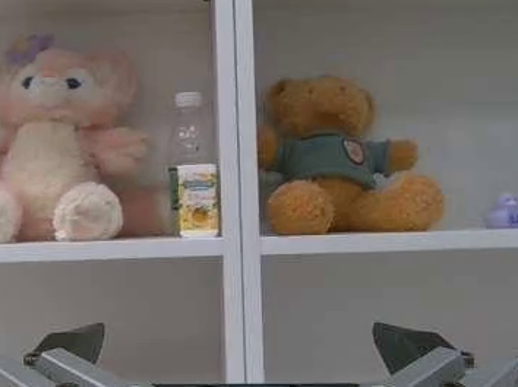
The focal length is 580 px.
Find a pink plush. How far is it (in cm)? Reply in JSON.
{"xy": [37, 187], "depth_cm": 67.3}
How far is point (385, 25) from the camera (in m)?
0.843
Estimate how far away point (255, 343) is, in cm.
58.8
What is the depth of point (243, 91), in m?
0.597
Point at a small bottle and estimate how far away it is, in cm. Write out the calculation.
Pixel: (193, 171)
Opposite edges: (170, 166), (215, 163)
Size in the image = sqrt((215 - 170)^2 + (166 - 163)^2) = 45 px
True size: about 5.1 cm
Distance = focal length * true size / size in the image = 580 * 5.1 / 45 = 65.7 cm
